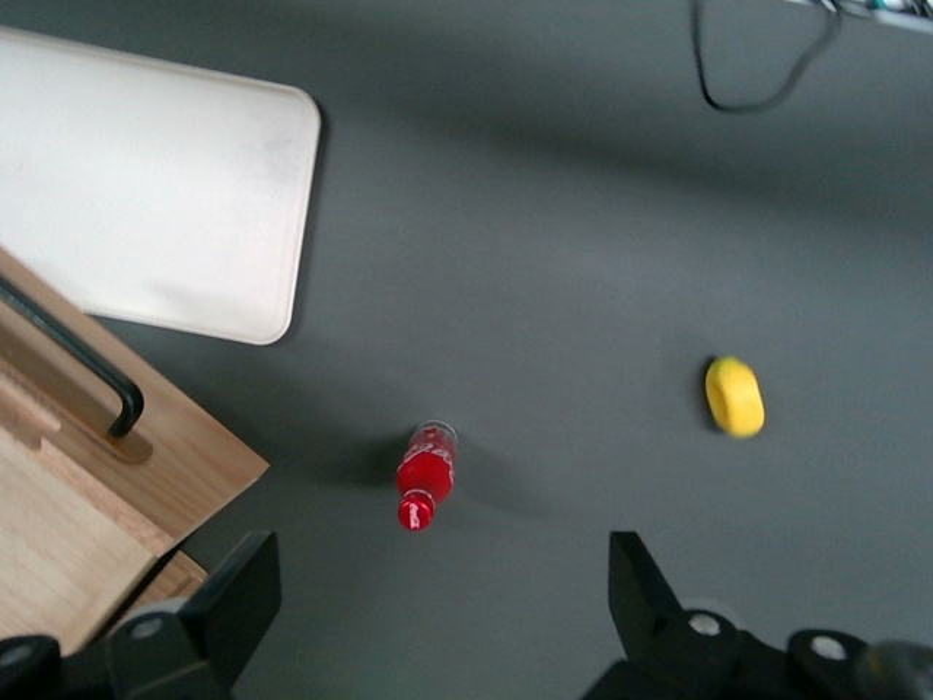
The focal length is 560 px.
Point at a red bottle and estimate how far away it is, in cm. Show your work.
Position in the image: (426, 470)
Endpoints: (397, 472), (452, 478)
Size in the image = √((452 − 397)² + (478 − 472)²) = 55 px
Real size ≈ 5.1 cm
Depth = focal length × real size / size in the image = 560 × 5.1 / 55 = 51.9 cm
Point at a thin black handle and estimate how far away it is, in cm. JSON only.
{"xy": [131, 397], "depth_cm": 34.7}
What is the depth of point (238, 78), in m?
0.573
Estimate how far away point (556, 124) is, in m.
0.580
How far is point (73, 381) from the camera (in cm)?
34.8
